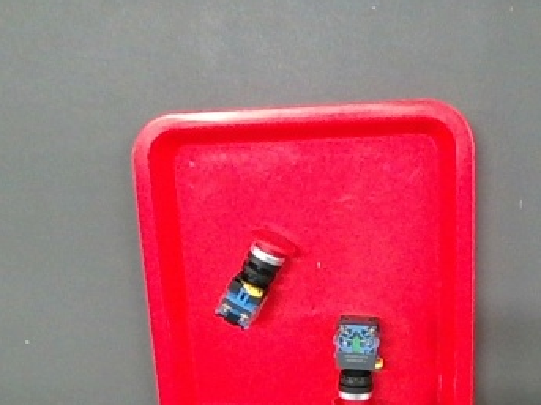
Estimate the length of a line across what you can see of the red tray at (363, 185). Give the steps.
Actual size ≈ 26.8 cm
Edge pixels: (149, 317), (474, 299)
Apparent size = √((474 - 149)² + (317 - 299)²) = 325 px
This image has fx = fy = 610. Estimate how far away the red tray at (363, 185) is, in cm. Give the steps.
Distance from the camera = focal length × actual size / apparent size = 610 × 26.8 / 325 = 50.3 cm
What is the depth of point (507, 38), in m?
0.459
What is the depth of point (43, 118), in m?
0.510
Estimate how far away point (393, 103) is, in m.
0.462
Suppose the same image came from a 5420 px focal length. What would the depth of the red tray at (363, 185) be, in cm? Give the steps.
Distance from the camera = focal length × actual size / apparent size = 5420 × 26.8 / 325 = 446.9 cm
